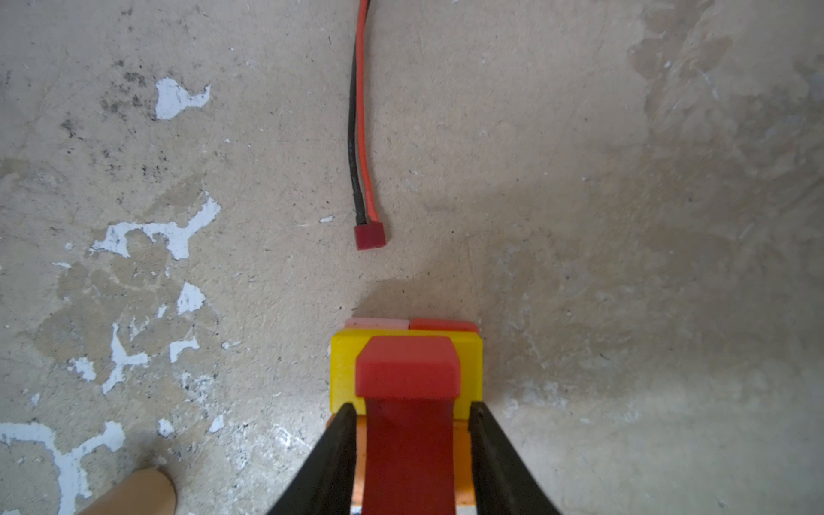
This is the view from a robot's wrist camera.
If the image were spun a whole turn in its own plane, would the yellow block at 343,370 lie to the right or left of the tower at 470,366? Left.
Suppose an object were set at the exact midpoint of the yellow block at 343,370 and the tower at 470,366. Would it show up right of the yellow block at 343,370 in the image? Yes.
